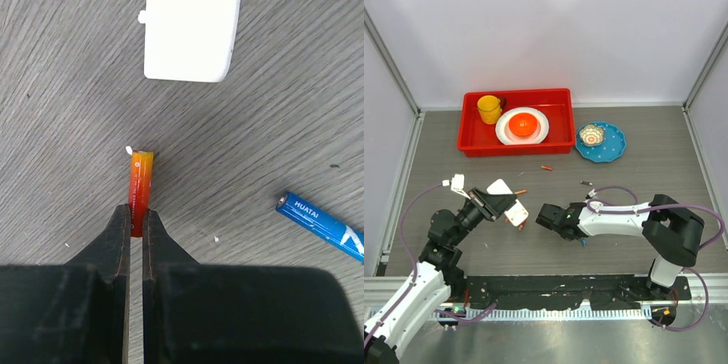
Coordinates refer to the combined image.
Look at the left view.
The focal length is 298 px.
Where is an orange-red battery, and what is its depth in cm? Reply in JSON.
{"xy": [141, 183], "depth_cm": 14.0}
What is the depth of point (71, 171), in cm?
16.7
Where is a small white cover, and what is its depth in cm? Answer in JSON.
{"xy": [192, 39], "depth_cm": 11.6}
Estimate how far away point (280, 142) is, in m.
0.122
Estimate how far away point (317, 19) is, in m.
0.104
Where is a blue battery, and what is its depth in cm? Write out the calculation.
Position in the image: (330, 228)
Opposite edges: (323, 239), (335, 218)
Size in the image = √((335 - 323)² + (239 - 218)²) = 24 px
Real size ≈ 1.0 cm
Depth = focal length · real size / size in the image = 298 · 1.0 / 24 = 12.4 cm
